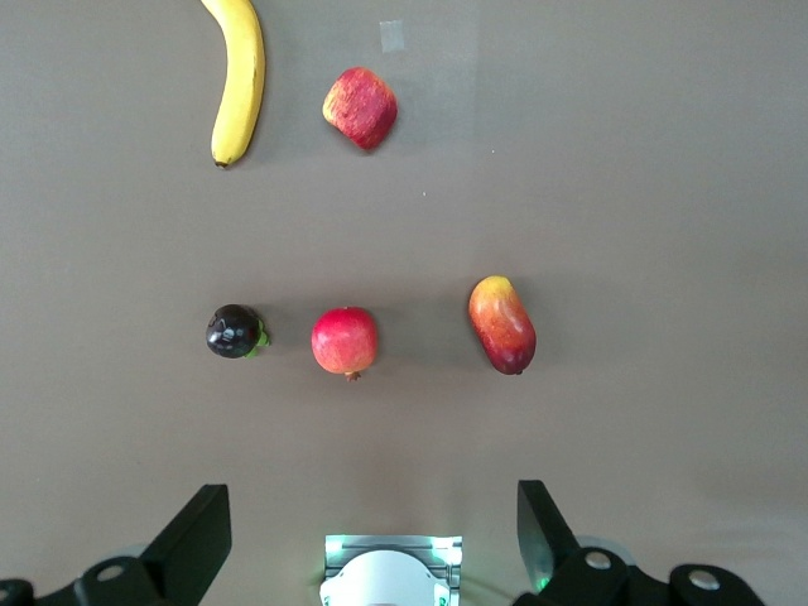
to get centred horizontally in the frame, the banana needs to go right.
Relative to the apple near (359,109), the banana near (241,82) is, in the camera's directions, 12.2 cm to the left, 3.4 cm up and 1.5 cm forward.
